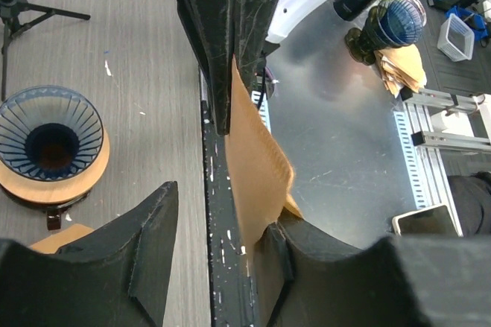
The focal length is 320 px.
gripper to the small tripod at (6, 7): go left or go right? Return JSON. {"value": "left"}
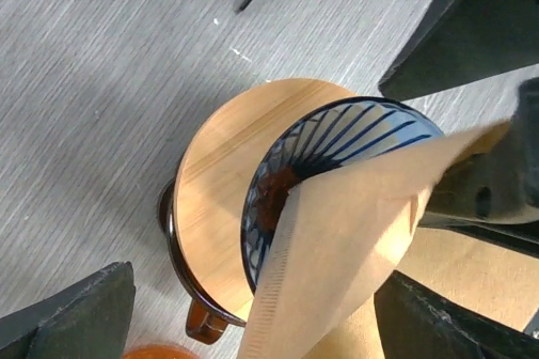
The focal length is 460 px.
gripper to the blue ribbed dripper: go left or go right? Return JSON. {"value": "right"}
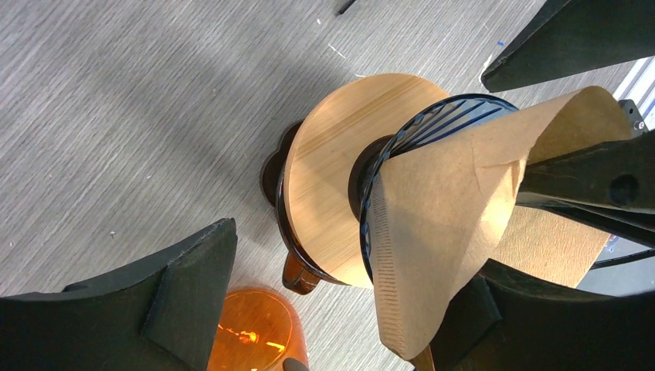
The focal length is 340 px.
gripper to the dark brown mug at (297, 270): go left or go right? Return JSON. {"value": "left"}
